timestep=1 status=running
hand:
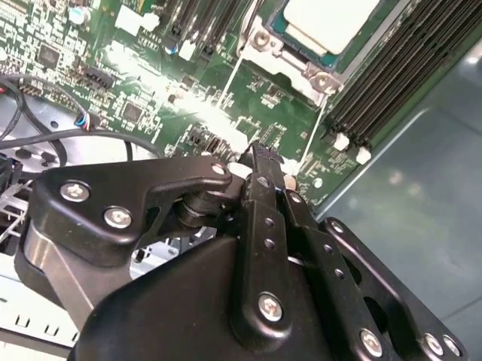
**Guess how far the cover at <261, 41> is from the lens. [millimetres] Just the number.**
174

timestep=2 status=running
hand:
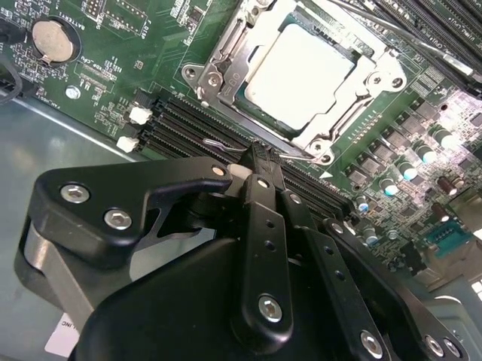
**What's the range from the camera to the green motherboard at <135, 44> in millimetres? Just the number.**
153

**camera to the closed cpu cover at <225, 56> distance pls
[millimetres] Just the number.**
148

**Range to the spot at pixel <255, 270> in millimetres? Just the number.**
70

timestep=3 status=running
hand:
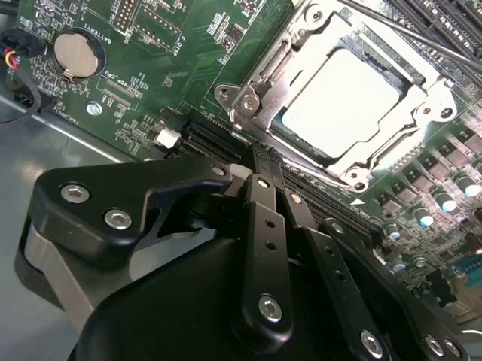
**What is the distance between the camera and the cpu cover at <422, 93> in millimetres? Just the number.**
134

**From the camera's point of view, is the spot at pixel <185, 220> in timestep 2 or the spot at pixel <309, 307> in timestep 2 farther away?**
spot at pixel <185, 220> in timestep 2

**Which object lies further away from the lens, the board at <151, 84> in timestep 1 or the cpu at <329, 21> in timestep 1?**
board

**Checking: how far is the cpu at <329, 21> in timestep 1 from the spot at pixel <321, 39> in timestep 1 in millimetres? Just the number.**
10

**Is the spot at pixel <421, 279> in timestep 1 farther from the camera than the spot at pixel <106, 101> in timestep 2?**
No

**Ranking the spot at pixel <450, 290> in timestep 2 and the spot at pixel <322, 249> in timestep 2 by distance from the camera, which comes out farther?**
spot at pixel <450, 290> in timestep 2

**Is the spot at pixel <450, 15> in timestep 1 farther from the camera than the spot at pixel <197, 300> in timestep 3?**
Yes

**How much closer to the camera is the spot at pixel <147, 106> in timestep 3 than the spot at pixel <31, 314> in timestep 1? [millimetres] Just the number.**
40

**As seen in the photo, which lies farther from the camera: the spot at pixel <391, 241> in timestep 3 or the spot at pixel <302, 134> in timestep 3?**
spot at pixel <391, 241> in timestep 3

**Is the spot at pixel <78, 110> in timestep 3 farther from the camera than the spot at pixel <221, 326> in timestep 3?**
Yes

